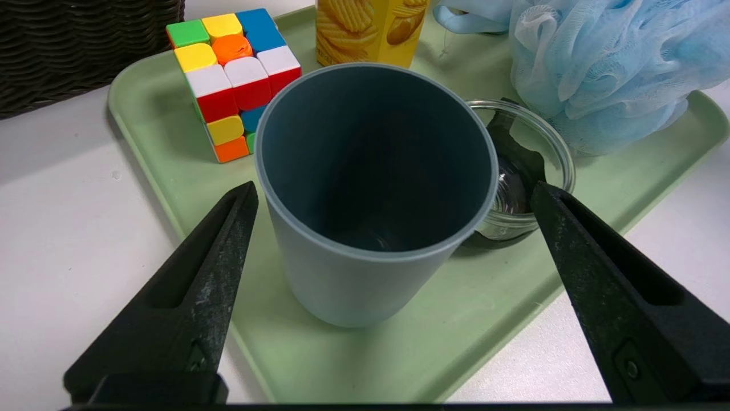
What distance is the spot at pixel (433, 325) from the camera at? It's roughly 0.190m from the lens.
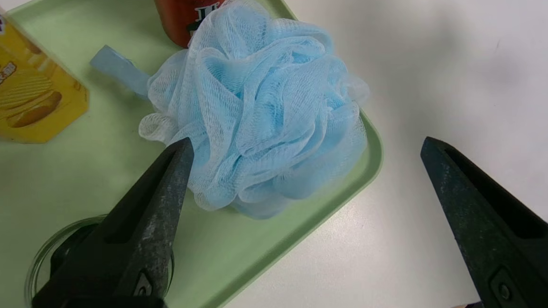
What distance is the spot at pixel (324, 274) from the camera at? It's roughly 0.264m from the lens.
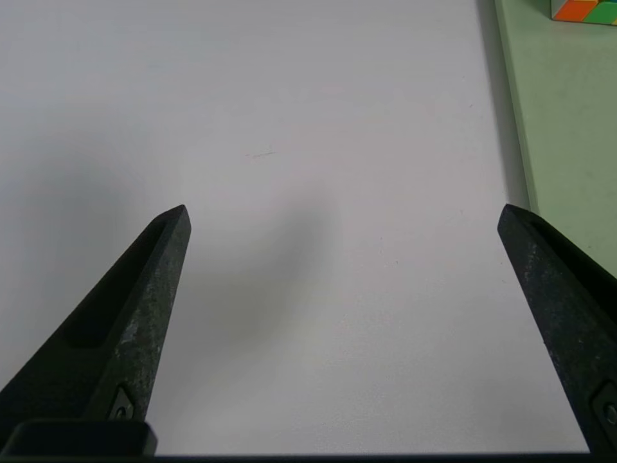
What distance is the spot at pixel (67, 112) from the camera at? It's roughly 0.246m from the lens.
